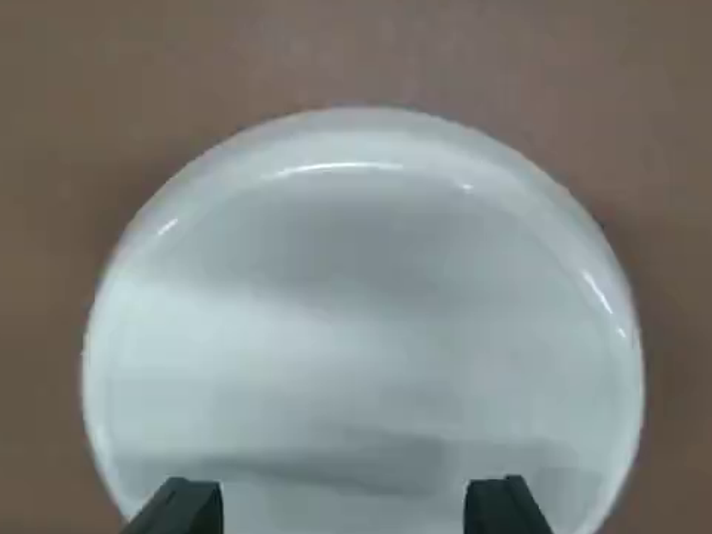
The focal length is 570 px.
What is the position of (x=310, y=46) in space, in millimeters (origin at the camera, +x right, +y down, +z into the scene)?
(-13, -64, 171)

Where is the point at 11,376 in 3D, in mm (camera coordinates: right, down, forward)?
(-120, 39, 203)

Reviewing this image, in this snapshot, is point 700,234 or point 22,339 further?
point 22,339

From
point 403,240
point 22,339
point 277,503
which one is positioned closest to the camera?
point 403,240

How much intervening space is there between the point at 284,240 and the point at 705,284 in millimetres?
132

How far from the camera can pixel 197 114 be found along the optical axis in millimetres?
178

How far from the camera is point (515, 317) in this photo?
15.6cm

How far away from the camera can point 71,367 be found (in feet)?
0.654

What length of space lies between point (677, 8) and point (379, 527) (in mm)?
175

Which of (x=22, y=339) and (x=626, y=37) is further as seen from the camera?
(x=22, y=339)

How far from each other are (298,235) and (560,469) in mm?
103

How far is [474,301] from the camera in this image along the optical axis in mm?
155

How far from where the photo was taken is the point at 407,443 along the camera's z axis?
0.545ft

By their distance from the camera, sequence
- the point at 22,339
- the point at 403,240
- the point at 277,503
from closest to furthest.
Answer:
the point at 403,240, the point at 277,503, the point at 22,339

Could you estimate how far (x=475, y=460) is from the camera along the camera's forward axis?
0.166 meters

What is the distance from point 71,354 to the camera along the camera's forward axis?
19.9 cm

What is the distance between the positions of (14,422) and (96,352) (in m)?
0.067

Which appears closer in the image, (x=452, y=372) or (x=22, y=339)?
(x=452, y=372)

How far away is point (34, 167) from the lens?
18.6 centimetres

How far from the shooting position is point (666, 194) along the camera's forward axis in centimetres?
17.1

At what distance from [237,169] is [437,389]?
0.082 meters

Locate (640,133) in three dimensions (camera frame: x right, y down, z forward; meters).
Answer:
(0.084, -0.039, 0.168)

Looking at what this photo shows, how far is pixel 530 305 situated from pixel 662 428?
79 mm
